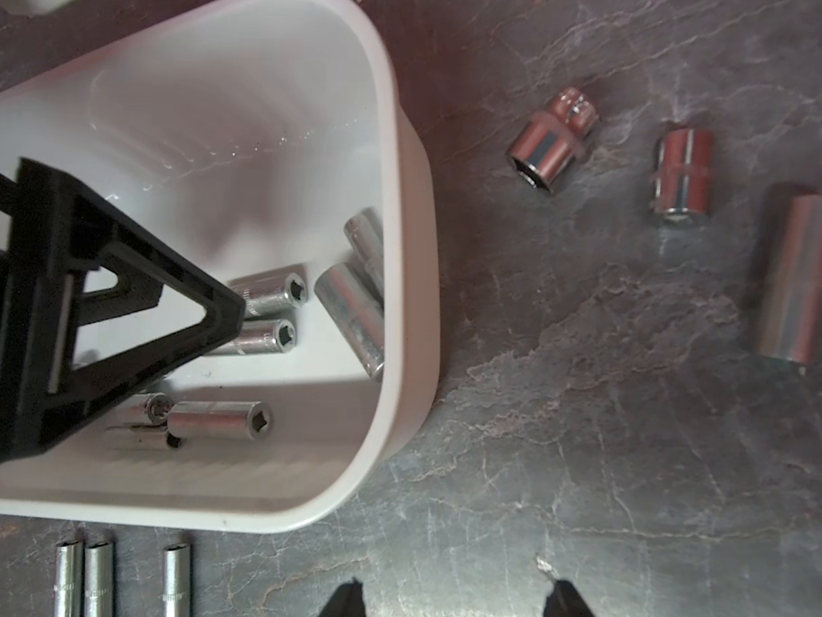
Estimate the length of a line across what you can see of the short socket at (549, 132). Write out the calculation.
Physical span: about 2.2 cm
Opposite edges: (532, 116), (579, 159)
Span in pixels = sqrt((579 - 532)^2 + (159 - 116)^2) = 64 px
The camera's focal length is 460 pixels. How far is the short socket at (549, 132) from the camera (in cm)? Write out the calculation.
Depth = focal length * physical span / span in pixels = 460 * 2.2 / 64 = 15.8 cm
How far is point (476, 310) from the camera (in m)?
0.189
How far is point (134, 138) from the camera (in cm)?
21.9
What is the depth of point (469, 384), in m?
0.188
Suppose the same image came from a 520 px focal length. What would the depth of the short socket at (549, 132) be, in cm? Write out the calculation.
Depth = focal length * physical span / span in pixels = 520 * 2.2 / 64 = 17.9 cm
